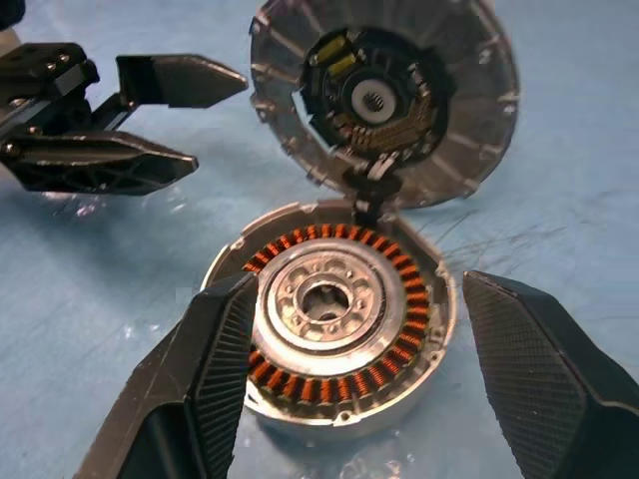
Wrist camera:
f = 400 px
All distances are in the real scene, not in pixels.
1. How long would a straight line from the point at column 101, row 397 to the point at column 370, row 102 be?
About 16.3 centimeters, straight-line.
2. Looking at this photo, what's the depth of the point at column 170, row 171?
Somewhere near 16.0 centimeters.
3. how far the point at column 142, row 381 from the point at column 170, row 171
It comes to 11.4 centimeters.
